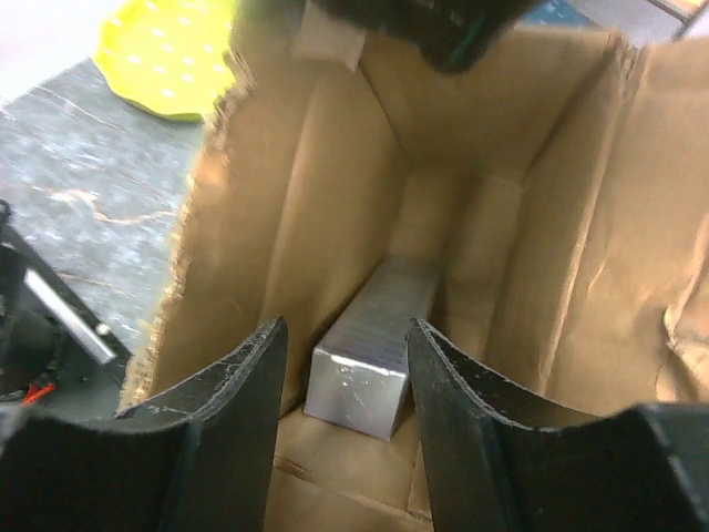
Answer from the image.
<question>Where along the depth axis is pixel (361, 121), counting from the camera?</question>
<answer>That's 8.2 in.</answer>
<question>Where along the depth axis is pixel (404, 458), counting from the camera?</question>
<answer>That's 7.5 in.</answer>
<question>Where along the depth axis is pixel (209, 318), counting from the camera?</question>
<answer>That's 5.2 in.</answer>
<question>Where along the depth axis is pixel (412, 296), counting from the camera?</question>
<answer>That's 10.4 in.</answer>
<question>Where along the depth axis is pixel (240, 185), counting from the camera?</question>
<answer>That's 5.1 in.</answer>
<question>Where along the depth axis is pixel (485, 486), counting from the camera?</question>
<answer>That's 2.5 in.</answer>
